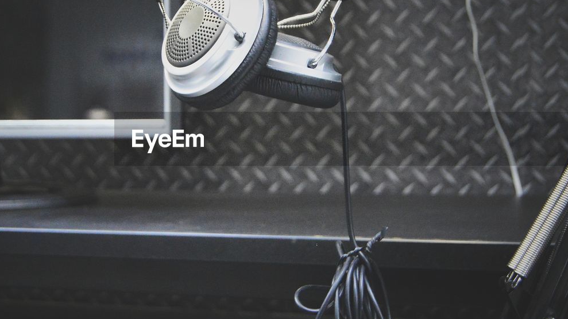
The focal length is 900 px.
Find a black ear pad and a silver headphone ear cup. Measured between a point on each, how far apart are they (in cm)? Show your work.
Black ear pad: at (244, 67), depth ≈ 49.4 cm
Silver headphone ear cup: at (219, 46), depth ≈ 49.5 cm
Difference in the image plane ≈ 1.8 cm
Depth difference = 49.5 - 49.4 = 0.1 cm
Straight-line distance = sqrt(difference in the image plane^2 + depth difference^2) = sqrt(1.8^2 + 0.1^2) = 1.8 cm
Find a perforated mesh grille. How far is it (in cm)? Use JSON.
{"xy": [204, 32], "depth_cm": 50.2}
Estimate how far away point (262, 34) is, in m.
0.495
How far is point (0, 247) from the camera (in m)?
0.576
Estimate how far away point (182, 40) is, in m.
0.511
